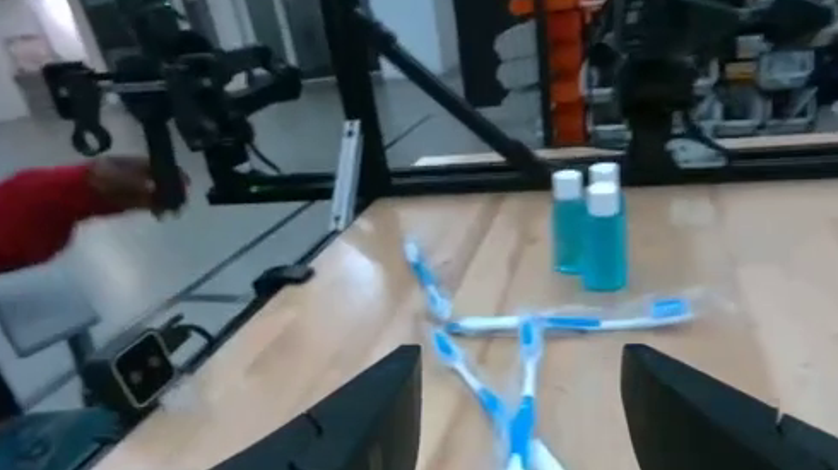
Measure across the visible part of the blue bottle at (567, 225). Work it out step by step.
True size ~ 9.0 cm
Opposite edges: (567, 170), (567, 272)
Size in the image = 272 - 170 = 102 px
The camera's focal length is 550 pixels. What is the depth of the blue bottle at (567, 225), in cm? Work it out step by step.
Depth = focal length * true size / size in the image = 550 * 9.0 / 102 = 48.5 cm
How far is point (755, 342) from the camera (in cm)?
37.4
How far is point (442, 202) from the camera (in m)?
0.715
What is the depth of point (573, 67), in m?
2.519
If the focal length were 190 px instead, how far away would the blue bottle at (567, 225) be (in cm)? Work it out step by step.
Depth = focal length * true size / size in the image = 190 * 9.0 / 102 = 16.8 cm
